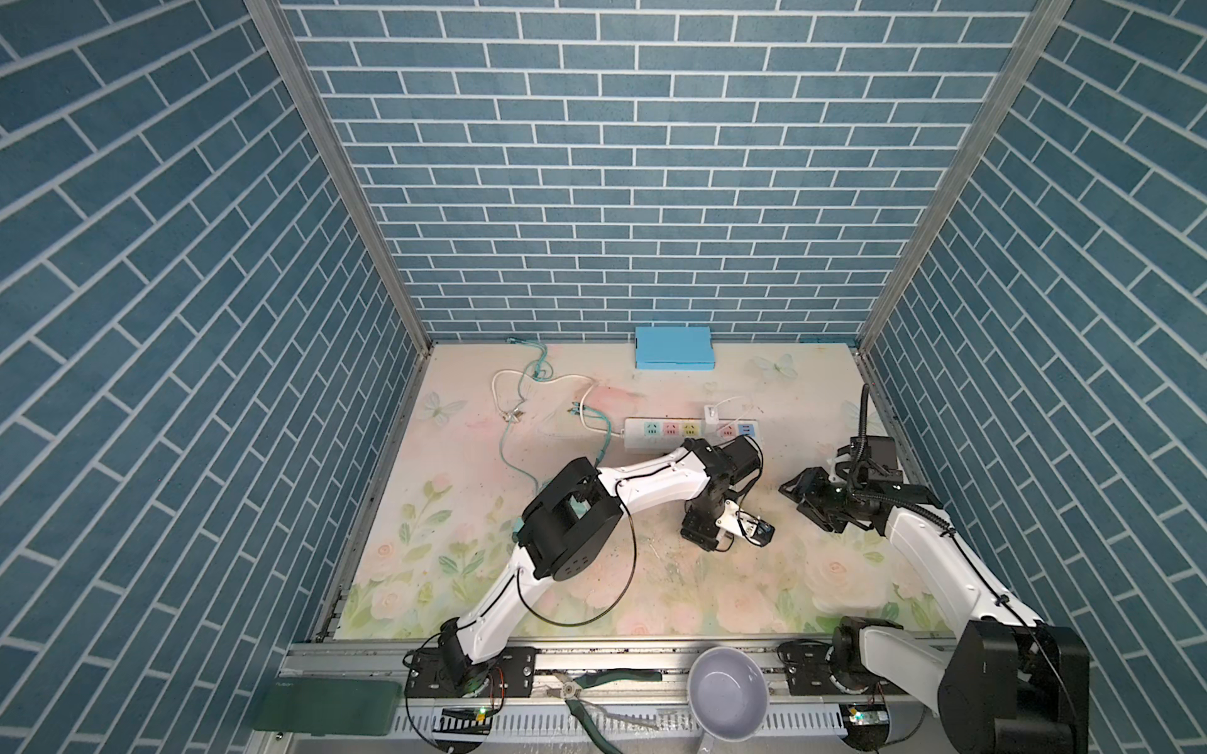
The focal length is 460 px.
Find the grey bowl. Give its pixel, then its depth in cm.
(728, 689), 73.1 cm
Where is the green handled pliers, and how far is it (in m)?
(569, 688), 0.725 m
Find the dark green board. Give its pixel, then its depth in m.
(317, 705), 0.695 m
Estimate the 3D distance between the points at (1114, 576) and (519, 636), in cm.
88.5
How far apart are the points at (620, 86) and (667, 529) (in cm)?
81.8
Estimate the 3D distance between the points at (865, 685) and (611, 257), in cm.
92.3
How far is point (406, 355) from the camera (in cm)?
121.0
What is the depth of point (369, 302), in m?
1.038
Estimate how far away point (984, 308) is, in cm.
86.2
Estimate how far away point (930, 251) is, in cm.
102.4
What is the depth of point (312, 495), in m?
0.831
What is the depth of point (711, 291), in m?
1.155
